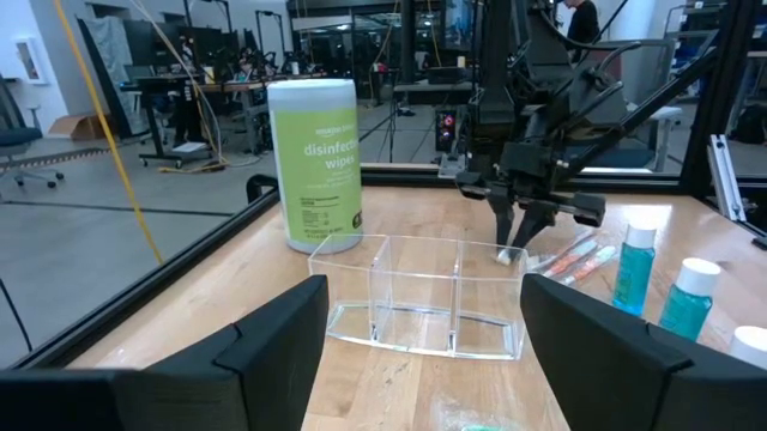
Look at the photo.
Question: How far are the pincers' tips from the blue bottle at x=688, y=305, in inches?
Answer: The gap between the jaw tips and the blue bottle at x=688, y=305 is about 10.5 in.

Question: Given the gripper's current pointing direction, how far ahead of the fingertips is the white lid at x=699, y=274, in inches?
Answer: The forward distance from the fingertips along the approach axis to the white lid at x=699, y=274 is 5.5 in.

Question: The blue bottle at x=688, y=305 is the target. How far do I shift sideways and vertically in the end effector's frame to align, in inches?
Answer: The in-plane displacement from the gripper axis to the blue bottle at x=688, y=305 amounts to 8.1 in right and 3.8 in down.

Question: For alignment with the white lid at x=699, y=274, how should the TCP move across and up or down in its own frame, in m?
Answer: The alignment correction needed for the white lid at x=699, y=274 in the gripper's frame is 0.204 m right and 0.070 m down.

